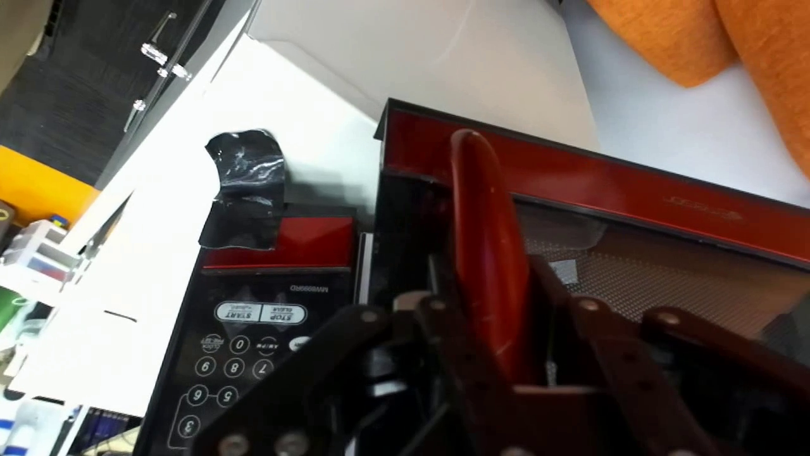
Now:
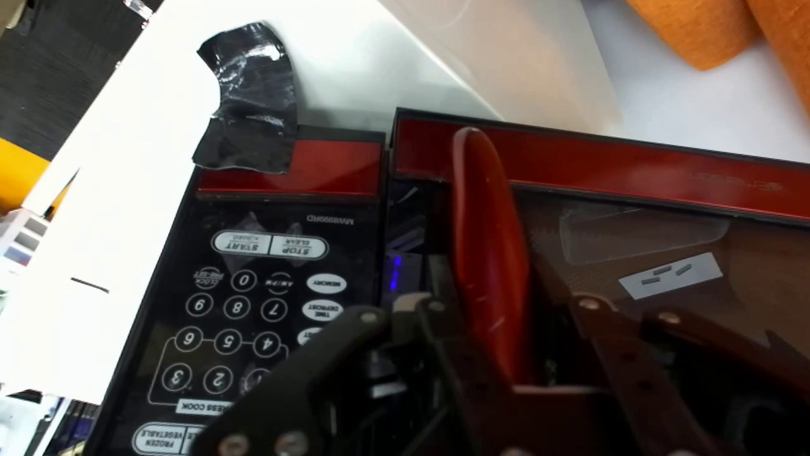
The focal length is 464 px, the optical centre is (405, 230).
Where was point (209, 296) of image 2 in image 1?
[212, 358]
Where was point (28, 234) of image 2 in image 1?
[49, 244]
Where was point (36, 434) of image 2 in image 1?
[60, 436]
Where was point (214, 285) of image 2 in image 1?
[217, 350]
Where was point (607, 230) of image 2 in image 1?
hidden
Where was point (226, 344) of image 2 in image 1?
[226, 399]
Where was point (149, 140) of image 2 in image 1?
[165, 207]
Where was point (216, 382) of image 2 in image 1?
hidden
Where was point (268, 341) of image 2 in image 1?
hidden
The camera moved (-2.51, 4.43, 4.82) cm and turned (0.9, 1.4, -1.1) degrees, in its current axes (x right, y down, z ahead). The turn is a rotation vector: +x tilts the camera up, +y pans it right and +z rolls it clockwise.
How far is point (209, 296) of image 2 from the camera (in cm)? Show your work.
Match in image 1: (212, 358)
Lens distortion: small
Without the rotation = (212, 358) rotated by (-0.9, -1.4, 1.1) degrees = (195, 363)
Parallax in y = 363 − 296 = 67 px
Pixels from centre = 363 − 230 = 133 px
Depth = (focal length × move down − pixels from centre × move ahead) / parallax = (464 × 4.43 − 133 × 4.82) / 67 = (2055.52 − 641.06) / 67 = 1414.46 / 67 = 21.1 cm
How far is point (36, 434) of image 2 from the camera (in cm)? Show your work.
Match in image 1: (60, 436)
Lens distortion: small
Without the rotation = (60, 436) rotated by (-0.9, -1.4, 1.1) degrees = (35, 442)
Parallax in y = 442 − 434 = 8 px, too small to triangulate
Depth ≈ 227.4 cm
